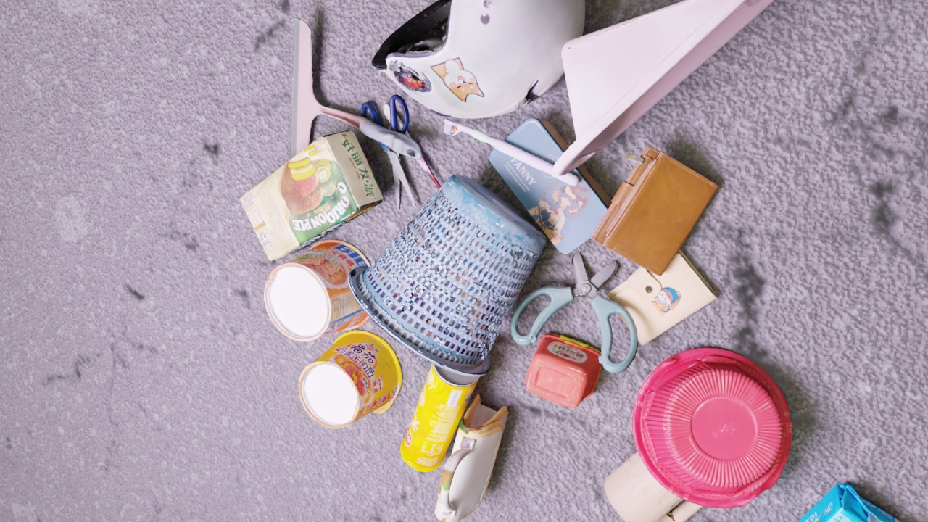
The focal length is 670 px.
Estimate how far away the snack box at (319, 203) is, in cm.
98.7
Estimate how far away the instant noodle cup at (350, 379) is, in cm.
103.7
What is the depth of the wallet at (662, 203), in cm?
79.9
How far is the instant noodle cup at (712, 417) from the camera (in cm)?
79.9
